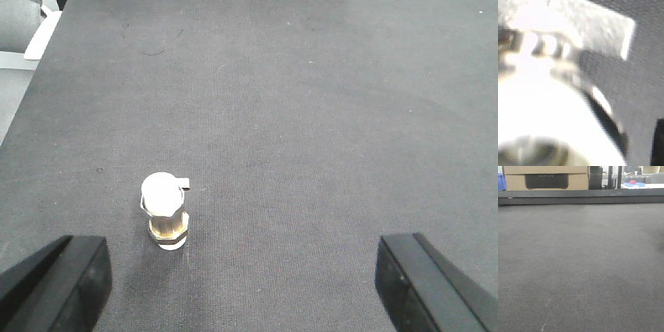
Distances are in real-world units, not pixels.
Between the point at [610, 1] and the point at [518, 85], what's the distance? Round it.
0.08 meters

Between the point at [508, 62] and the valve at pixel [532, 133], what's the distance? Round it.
0.04 meters

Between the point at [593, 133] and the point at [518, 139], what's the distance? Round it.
0.02 meters

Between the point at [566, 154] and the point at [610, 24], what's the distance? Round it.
0.07 meters

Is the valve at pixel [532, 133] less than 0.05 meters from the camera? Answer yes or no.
no

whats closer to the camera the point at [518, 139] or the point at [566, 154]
the point at [518, 139]

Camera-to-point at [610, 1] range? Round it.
0.18 meters

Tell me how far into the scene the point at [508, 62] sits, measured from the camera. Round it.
0.13 meters

